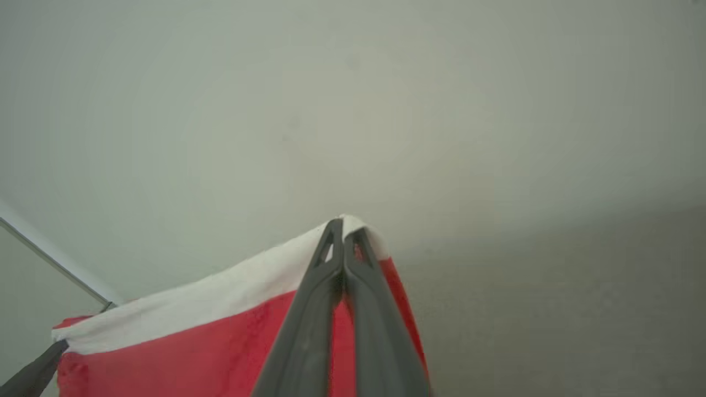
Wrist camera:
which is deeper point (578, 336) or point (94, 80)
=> point (94, 80)
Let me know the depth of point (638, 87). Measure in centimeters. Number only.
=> 33.0
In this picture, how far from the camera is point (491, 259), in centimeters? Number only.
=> 36.1
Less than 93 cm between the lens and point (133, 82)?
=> yes
